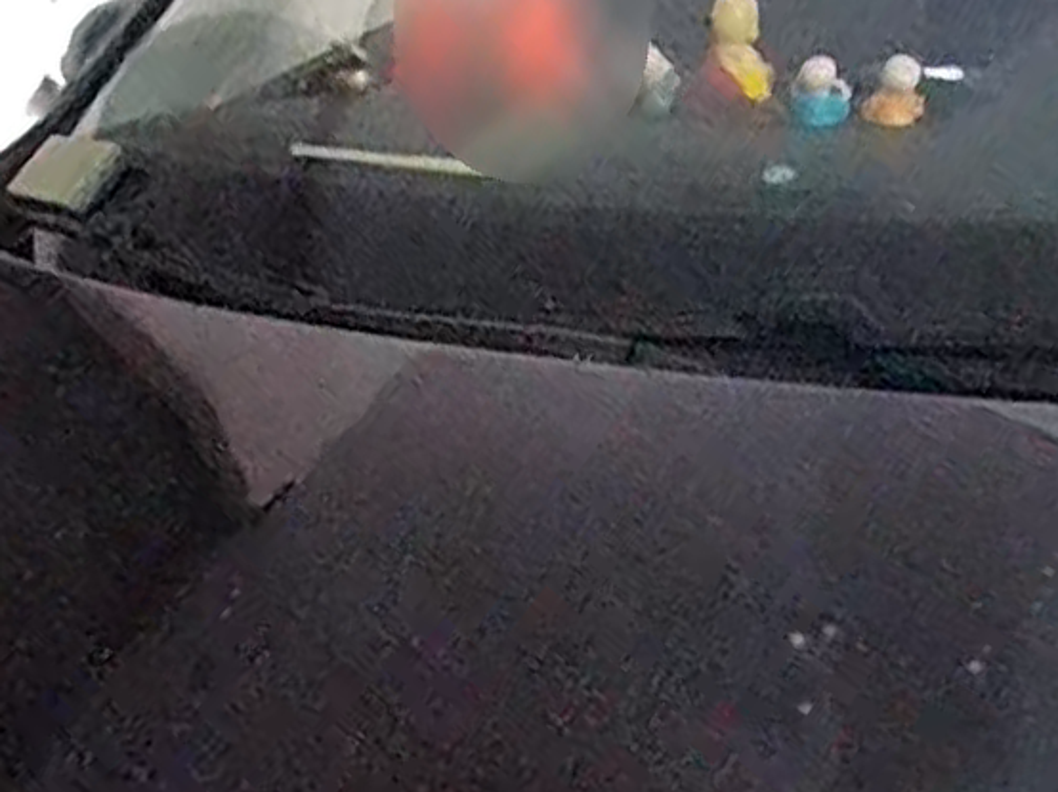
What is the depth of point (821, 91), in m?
0.815
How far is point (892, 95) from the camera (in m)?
0.784
